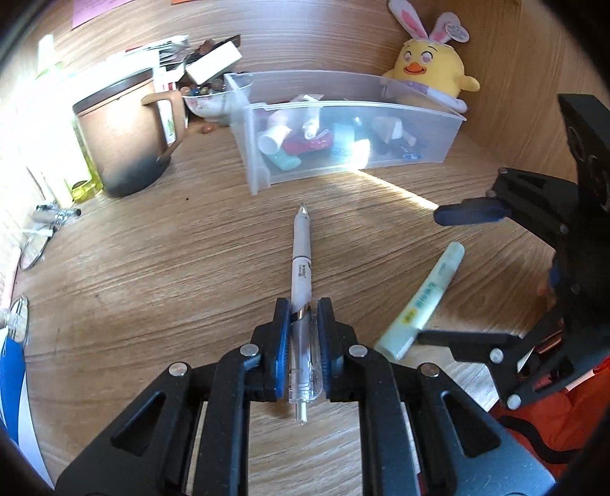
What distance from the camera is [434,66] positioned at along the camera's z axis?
270 mm

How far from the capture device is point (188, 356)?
0.108 meters

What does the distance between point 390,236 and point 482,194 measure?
0.579ft

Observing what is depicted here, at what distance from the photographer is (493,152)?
32.5 cm

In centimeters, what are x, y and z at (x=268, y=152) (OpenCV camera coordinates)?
(-2.8, -7.2, 16.8)

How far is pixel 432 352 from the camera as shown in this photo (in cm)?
11.5

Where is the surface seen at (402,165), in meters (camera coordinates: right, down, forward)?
(0.110, -0.093, 0.239)

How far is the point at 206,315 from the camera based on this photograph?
125 millimetres

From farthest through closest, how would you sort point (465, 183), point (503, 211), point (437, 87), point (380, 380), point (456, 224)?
point (437, 87) > point (465, 183) > point (456, 224) > point (503, 211) > point (380, 380)

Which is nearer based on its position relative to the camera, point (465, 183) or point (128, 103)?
point (128, 103)

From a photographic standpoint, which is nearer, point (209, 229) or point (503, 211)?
point (503, 211)

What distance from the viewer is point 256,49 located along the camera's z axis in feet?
0.916

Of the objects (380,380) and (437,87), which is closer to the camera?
(380,380)

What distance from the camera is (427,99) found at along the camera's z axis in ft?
0.798

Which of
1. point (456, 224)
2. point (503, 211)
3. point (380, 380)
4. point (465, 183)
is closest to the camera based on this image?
point (380, 380)

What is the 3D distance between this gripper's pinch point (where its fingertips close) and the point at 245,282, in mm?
40

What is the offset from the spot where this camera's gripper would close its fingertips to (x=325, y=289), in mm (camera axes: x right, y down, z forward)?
(12, -9, 10)

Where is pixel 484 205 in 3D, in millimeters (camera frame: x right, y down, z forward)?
(122, -28, 123)

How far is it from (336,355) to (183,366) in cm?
5.4

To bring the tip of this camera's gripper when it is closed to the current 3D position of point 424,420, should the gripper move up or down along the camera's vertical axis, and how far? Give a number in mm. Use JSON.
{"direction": "down", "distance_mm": 17}

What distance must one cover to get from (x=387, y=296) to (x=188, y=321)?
0.123 m

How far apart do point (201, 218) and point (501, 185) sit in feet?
0.755

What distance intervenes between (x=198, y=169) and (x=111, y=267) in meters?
0.130

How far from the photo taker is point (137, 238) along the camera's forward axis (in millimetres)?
155

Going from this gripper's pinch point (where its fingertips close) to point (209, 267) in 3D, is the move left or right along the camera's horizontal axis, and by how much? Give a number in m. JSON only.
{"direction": "left", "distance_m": 0.062}

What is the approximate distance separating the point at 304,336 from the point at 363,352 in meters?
0.040

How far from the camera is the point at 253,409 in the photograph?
0.310 ft
